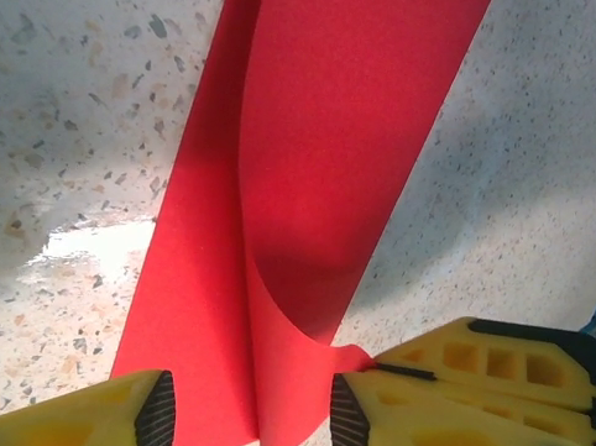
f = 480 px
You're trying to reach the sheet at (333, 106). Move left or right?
Right
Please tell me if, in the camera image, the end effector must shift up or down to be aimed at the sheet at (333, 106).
Up
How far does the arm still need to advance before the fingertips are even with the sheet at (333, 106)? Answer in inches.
3.0 inches
